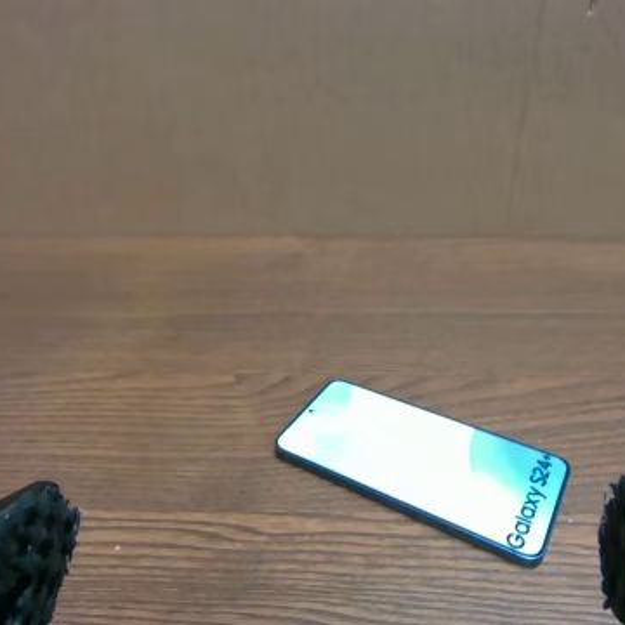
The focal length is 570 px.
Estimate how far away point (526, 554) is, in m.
0.267
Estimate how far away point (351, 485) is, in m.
0.309
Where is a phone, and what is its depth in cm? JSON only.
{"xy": [466, 478], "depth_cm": 30.7}
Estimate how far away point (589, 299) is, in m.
0.498
